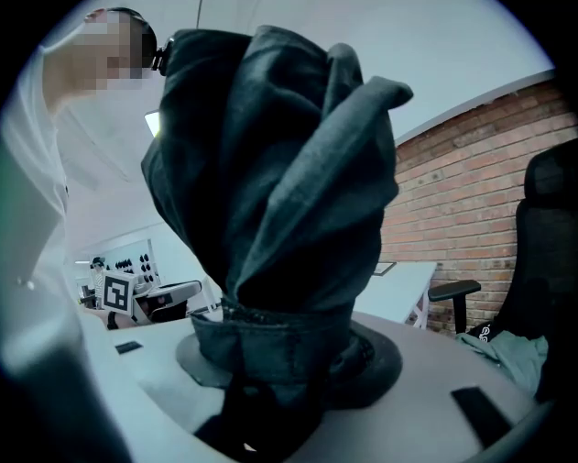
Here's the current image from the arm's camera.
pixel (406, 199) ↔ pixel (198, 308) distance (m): 3.561
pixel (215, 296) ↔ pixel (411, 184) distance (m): 3.360
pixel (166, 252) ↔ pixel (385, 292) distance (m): 3.277
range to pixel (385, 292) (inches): 20.7
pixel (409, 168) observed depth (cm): 58.8
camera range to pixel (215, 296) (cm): 254.8
